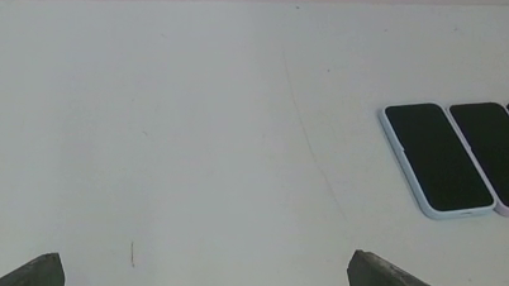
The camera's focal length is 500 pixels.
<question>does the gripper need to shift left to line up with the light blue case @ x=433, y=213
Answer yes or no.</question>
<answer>no</answer>
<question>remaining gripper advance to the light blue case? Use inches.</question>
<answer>8.3 inches</answer>
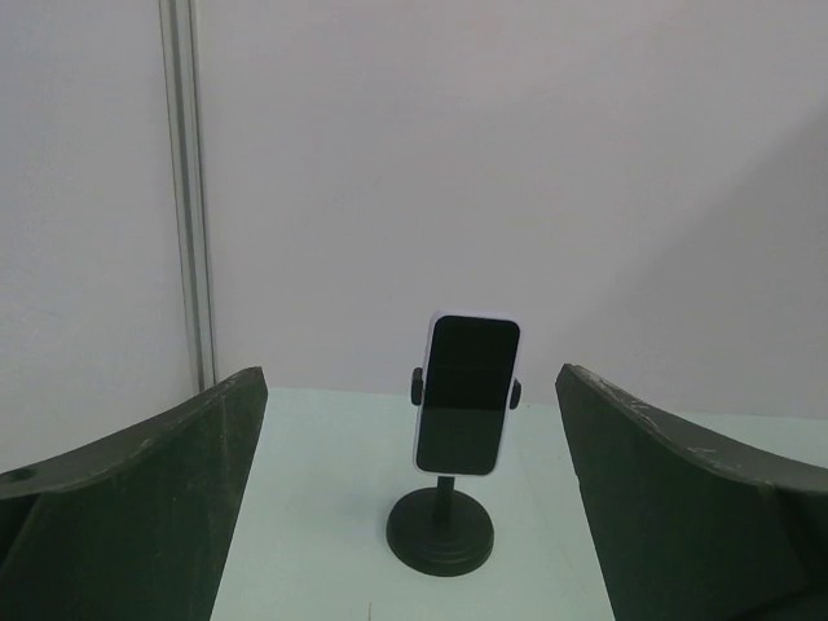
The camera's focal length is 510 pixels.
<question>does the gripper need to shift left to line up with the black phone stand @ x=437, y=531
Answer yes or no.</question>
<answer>no</answer>
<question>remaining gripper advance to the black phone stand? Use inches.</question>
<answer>3.0 inches</answer>
